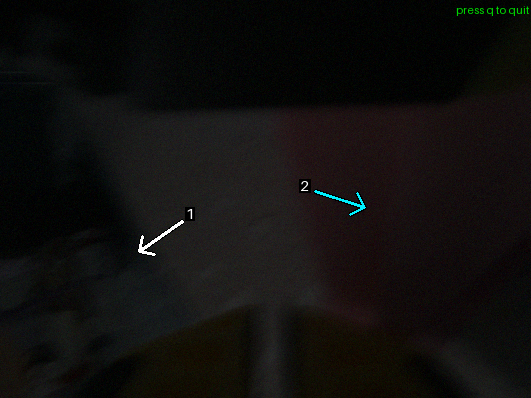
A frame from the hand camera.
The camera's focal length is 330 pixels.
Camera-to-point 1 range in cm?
33.6 cm.
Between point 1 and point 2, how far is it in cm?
28.8 cm.
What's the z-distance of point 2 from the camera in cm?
10.4 cm.
